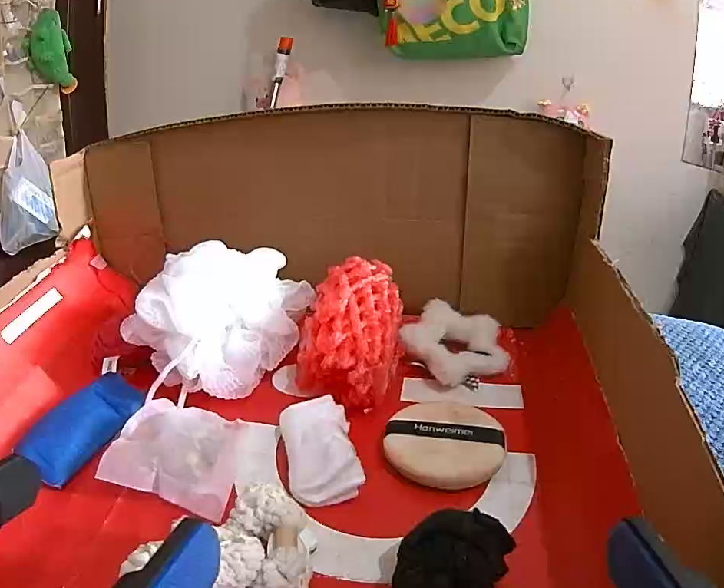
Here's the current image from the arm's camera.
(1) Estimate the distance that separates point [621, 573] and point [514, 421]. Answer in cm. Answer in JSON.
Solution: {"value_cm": 14}
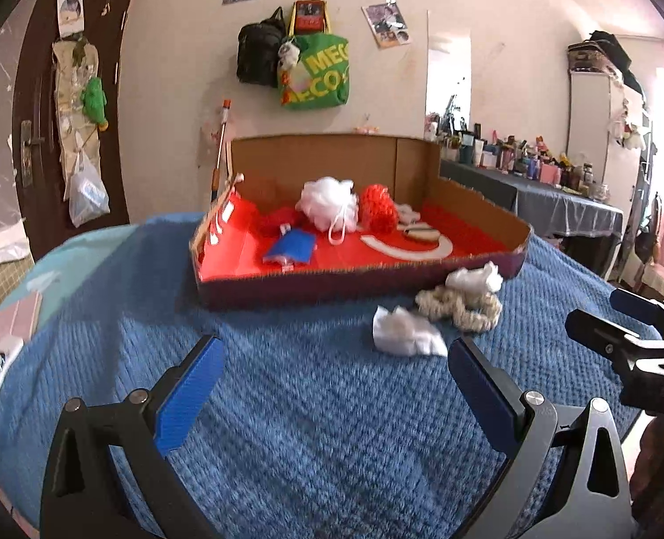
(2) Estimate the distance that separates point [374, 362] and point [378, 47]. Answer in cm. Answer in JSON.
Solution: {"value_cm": 147}
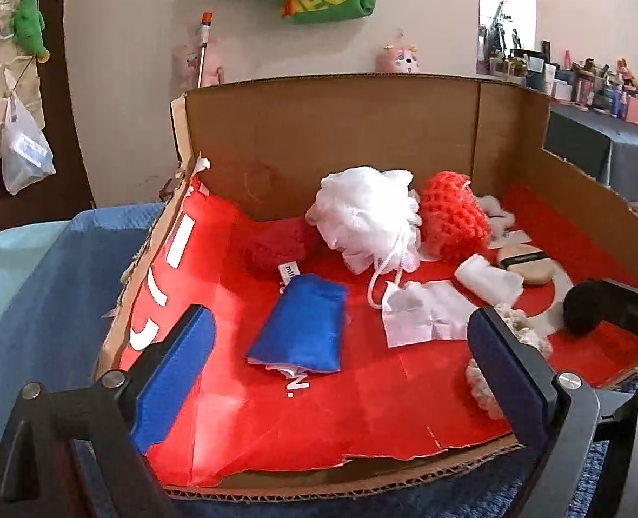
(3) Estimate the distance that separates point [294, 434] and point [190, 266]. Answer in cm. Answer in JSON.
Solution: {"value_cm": 13}
